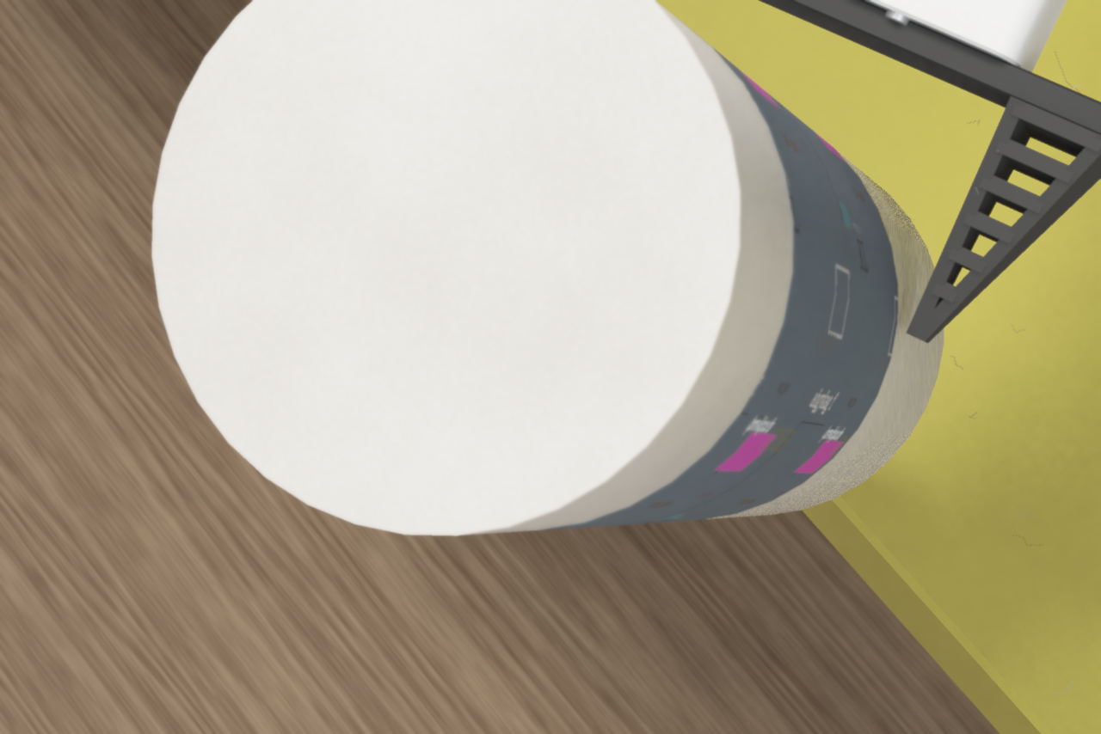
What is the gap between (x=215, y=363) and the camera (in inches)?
13.54

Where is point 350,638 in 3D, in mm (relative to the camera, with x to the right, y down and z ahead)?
(-128, 174, 1522)

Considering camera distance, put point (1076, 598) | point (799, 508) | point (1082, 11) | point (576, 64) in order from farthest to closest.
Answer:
1. point (1082, 11)
2. point (1076, 598)
3. point (799, 508)
4. point (576, 64)

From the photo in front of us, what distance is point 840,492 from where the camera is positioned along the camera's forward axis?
21.46 inches

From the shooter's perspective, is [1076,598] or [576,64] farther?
[1076,598]

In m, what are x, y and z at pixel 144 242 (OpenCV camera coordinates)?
(-0.282, -0.086, 1.644)

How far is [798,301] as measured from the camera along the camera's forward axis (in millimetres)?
369

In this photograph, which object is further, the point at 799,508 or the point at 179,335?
the point at 799,508

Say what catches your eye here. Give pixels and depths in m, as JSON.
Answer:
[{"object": "bottle", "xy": [528, 271], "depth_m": 0.331}]

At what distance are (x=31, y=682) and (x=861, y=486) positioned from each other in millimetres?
925

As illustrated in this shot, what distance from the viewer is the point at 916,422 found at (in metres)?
0.545

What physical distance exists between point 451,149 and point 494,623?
120.9 cm

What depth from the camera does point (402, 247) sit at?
33.7cm

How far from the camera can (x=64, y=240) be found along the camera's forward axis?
1644 millimetres

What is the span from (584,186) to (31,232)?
53.89 inches

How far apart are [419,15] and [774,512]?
0.225m

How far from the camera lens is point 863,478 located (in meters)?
0.542

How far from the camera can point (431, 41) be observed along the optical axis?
33.7 centimetres
